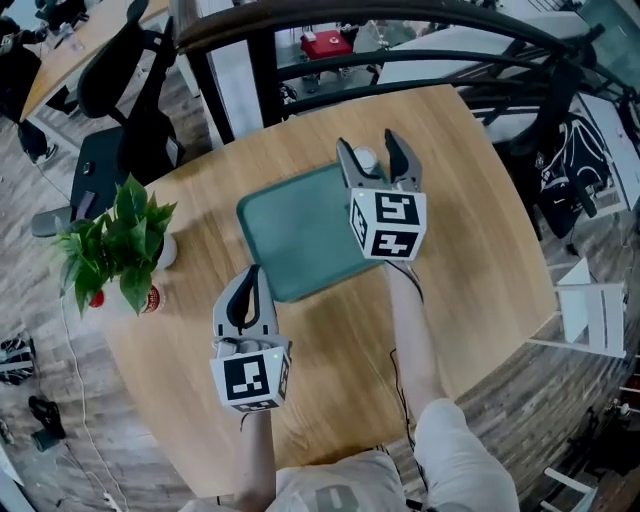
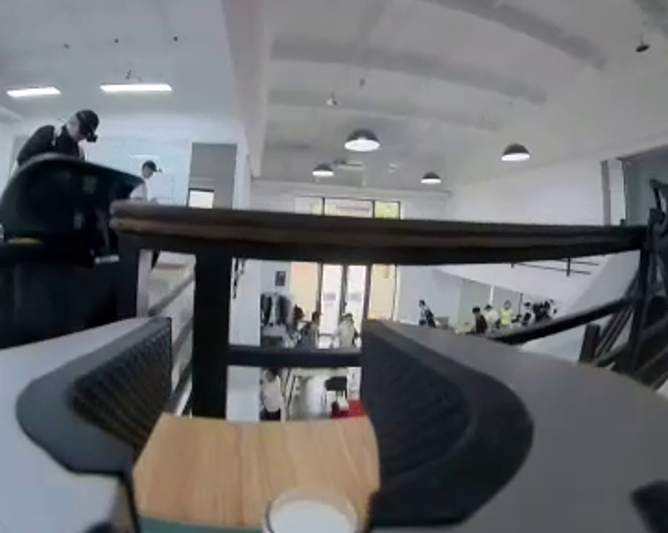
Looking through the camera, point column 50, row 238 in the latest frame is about 0.3 metres away.
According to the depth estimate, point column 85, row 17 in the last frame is 1.8 metres from the camera.
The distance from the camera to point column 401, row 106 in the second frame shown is 5.4 metres.
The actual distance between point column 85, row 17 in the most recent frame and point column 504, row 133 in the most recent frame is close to 8.6 metres.
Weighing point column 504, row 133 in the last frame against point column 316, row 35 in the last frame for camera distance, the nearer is point column 316, row 35 in the last frame.
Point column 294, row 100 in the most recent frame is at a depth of 4.8 metres.
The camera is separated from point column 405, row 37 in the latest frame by 3.2 metres.
